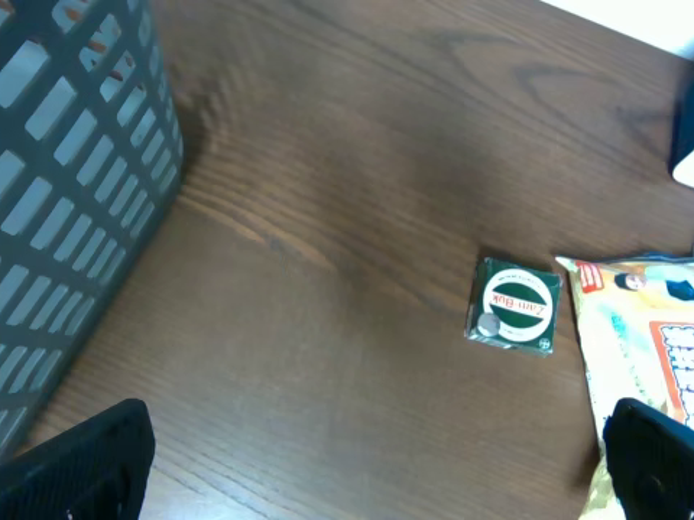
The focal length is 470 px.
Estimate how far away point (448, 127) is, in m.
0.428
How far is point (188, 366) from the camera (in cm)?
34.4
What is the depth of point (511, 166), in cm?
42.3
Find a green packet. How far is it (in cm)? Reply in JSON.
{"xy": [513, 291], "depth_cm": 35.9}
